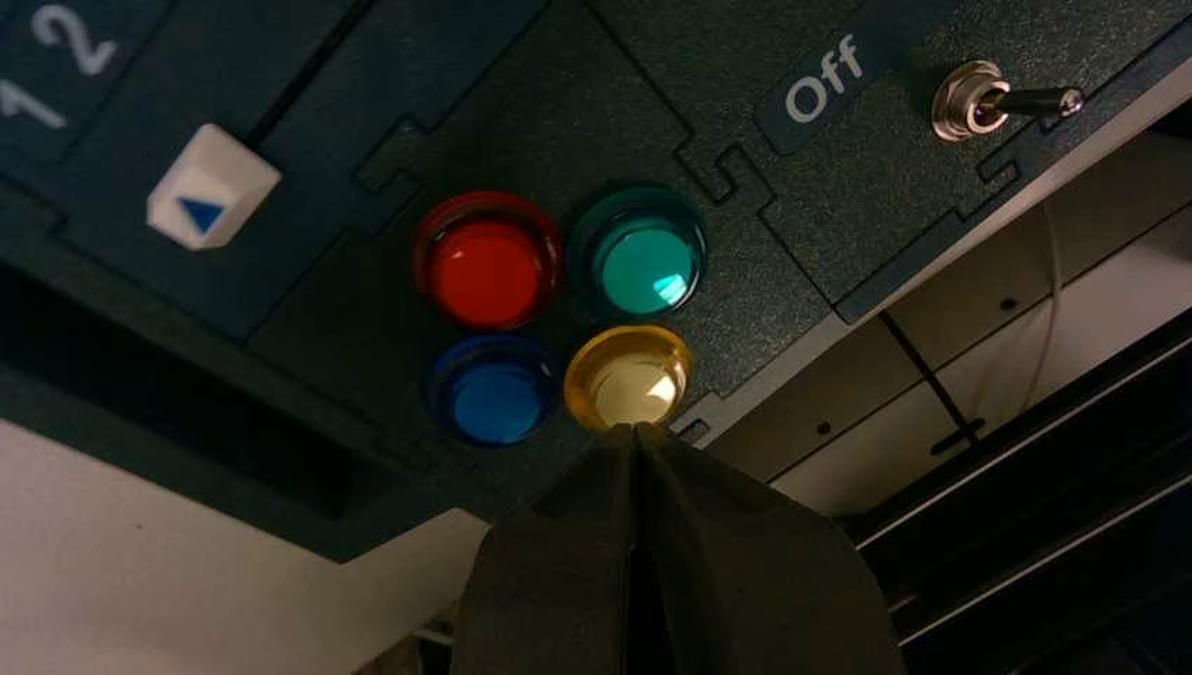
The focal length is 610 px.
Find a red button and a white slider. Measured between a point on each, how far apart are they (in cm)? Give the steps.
Red button: pixel (487, 262), depth ≈ 12.2 cm
White slider: pixel (212, 187), depth ≈ 10.0 cm
Difference in the image plane ≈ 4.2 cm
Depth difference = 12.2 - 10.0 = 2.2 cm
Straight-line distance = sqrt(difference in the image plane^2 + depth difference^2) = sqrt(4.2^2 + 2.2^2) = 4.7 cm
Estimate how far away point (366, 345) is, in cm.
13.5
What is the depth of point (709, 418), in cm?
16.8
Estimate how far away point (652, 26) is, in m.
0.113
